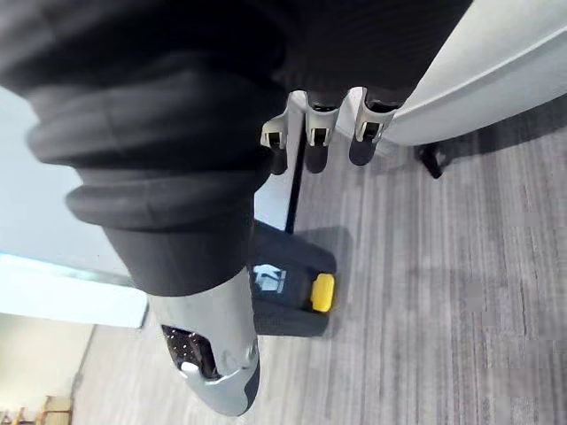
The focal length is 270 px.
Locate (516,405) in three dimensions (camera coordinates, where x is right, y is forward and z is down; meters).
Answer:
(0.448, 0.480, 0.345)

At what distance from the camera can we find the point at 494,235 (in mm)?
601

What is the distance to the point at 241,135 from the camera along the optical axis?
0.164ft

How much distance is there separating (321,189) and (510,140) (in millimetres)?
680

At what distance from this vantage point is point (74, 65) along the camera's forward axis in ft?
0.119

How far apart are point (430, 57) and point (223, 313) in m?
0.084

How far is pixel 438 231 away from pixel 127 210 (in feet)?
2.612

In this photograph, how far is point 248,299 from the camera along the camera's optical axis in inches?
3.07

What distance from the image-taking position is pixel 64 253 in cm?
75.5

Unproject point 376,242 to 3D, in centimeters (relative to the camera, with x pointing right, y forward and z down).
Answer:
(32.0, 84.5, 6.5)

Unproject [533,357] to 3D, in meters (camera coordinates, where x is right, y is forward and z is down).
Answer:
(0.482, 0.484, 0.254)

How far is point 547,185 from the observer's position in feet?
1.808

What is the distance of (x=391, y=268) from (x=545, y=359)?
36.0 centimetres

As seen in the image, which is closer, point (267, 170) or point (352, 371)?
point (267, 170)

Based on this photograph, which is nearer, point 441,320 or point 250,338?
point 250,338

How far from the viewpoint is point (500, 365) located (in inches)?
20.47

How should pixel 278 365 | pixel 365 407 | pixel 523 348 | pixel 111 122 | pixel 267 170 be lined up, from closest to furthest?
pixel 111 122, pixel 267 170, pixel 523 348, pixel 365 407, pixel 278 365

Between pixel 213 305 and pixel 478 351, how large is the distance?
27.72 inches

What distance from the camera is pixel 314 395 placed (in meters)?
0.843

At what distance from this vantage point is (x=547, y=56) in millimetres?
322

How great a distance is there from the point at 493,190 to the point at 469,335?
34.0cm

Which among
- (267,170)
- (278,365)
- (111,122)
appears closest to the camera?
(111,122)

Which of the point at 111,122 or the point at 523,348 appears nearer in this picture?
the point at 111,122
